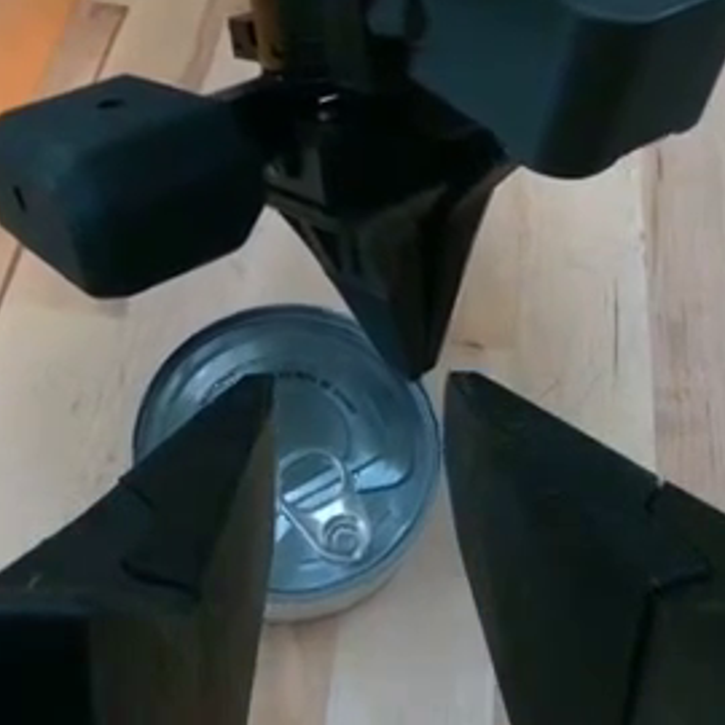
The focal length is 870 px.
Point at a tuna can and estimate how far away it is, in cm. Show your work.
Pixel: (353, 417)
Edges: (202, 332), (396, 565)
Span in the image = sqrt((396 - 202)^2 + (565 - 332)^2) = 303 px
Real span ≈ 8.5 cm
Depth = focal length * real span / span in the image = 870 * 8.5 / 303 = 24.4 cm
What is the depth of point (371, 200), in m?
0.20
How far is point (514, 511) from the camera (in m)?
0.08
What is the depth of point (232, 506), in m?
0.07
